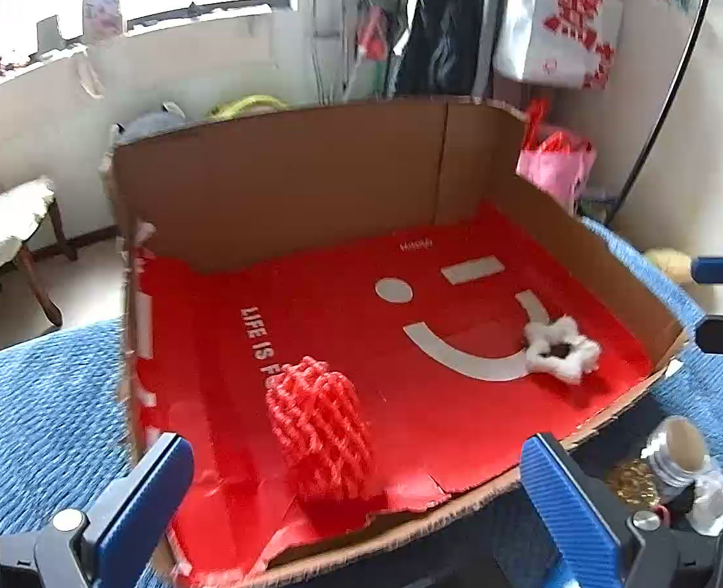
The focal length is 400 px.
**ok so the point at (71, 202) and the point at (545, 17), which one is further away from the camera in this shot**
the point at (71, 202)

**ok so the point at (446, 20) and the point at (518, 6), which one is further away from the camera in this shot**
the point at (446, 20)

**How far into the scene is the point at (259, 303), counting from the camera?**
0.317 meters

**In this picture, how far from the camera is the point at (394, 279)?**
0.349 meters

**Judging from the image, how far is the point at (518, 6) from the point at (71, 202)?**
1.842 meters

